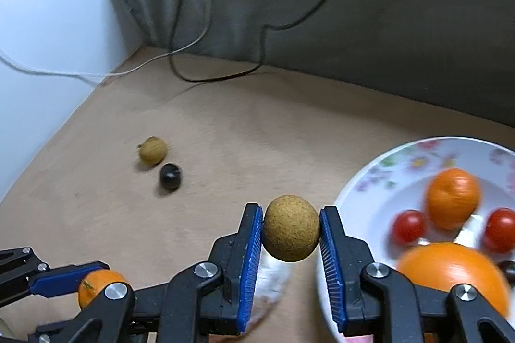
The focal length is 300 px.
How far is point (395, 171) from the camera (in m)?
0.202
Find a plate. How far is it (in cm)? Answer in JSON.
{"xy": [393, 183], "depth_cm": 20.0}
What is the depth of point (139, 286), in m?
0.196
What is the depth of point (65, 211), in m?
0.261
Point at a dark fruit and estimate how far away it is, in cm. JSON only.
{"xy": [513, 272], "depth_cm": 13.1}
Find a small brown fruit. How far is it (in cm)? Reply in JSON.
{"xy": [291, 222], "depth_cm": 10.9}
